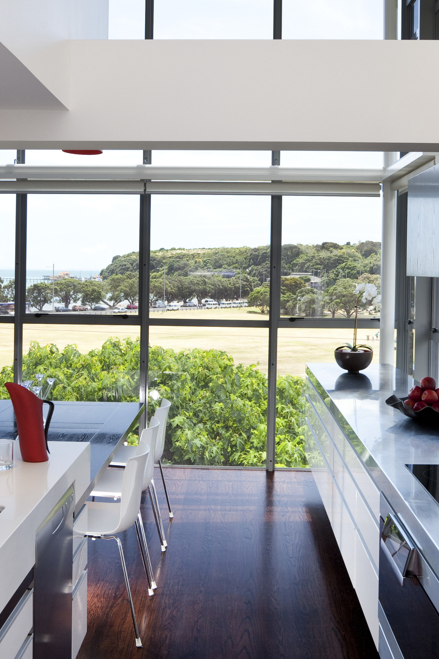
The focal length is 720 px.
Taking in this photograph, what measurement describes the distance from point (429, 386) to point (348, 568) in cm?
99

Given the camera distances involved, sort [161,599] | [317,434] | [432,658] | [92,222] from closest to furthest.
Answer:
1. [432,658]
2. [161,599]
3. [317,434]
4. [92,222]

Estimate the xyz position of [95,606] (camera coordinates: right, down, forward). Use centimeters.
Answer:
(-61, 135, 359)

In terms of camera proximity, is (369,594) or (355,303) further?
(355,303)

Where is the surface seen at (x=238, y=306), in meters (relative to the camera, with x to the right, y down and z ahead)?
(0.15, -0.19, 5.76)

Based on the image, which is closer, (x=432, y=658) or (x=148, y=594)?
(x=432, y=658)

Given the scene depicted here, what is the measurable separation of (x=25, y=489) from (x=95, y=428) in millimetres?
1660

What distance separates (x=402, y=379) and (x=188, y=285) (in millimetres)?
1816

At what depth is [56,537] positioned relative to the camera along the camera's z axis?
2487 mm

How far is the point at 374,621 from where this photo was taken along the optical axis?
9.50ft

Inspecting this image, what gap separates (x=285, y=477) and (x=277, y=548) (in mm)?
1464

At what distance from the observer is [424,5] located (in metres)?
4.90

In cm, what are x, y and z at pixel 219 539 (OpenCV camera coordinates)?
(0, 127, 447)

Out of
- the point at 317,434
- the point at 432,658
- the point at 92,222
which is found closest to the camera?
the point at 432,658

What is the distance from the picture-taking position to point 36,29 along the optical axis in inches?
98.9

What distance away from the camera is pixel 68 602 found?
8.83 ft

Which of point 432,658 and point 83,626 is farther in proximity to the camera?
point 83,626

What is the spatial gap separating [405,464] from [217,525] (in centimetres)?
214

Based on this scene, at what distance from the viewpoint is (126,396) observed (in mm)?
5825

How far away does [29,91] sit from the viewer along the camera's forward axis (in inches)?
110

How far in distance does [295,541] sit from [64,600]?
210 centimetres

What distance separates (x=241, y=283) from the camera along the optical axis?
575 centimetres

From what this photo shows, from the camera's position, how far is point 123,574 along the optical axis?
3.67m
